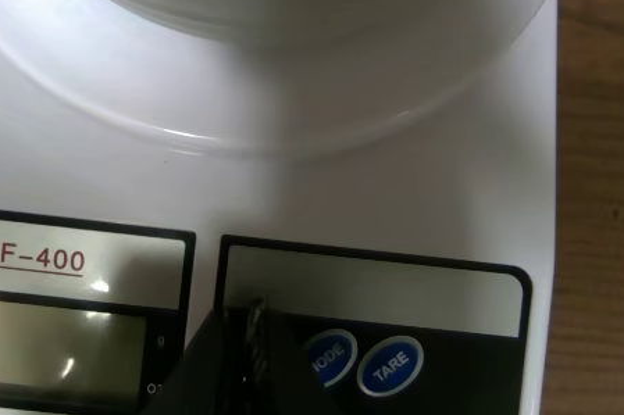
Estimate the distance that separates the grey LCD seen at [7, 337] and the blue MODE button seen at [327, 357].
6.8 centimetres
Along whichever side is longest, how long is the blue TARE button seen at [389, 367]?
1.6 centimetres
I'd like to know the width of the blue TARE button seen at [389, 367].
1.1 centimetres
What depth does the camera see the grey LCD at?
9.5 centimetres
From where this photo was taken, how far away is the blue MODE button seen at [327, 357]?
9.6 centimetres
